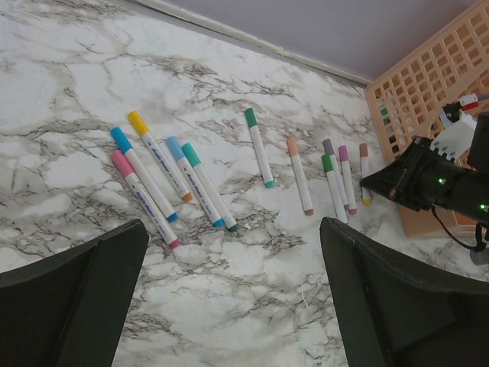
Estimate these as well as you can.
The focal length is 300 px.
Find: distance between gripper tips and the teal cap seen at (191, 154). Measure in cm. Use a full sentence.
From the fingertips, the distance to the teal cap seen at (191, 154) comes to 23.5 cm.
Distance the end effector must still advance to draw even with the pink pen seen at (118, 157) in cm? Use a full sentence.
Measured along the approach axis, the fingertips are short of the pink pen seen at (118, 157) by 15.4 cm.
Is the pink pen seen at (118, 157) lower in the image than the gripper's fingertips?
No.
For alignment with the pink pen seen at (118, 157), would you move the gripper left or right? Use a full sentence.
Horizontally, the pink pen seen at (118, 157) is offset from the gripper to the left.
